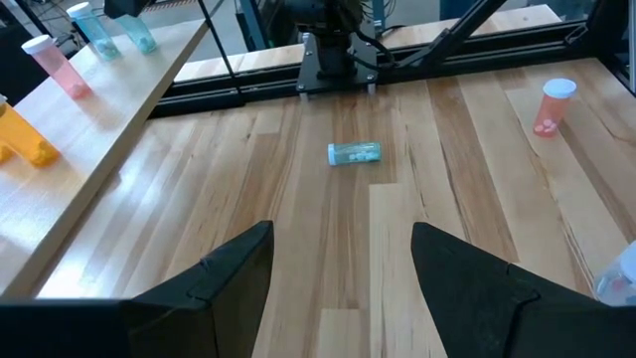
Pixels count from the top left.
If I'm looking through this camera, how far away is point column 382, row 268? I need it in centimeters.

31 centimeters.

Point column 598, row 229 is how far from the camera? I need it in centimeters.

29 centimeters.

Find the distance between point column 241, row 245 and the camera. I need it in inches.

3 inches.

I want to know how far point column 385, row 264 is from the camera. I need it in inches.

12 inches.

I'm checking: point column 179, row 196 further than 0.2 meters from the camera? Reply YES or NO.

YES.

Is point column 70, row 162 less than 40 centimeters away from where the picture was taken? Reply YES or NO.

YES.

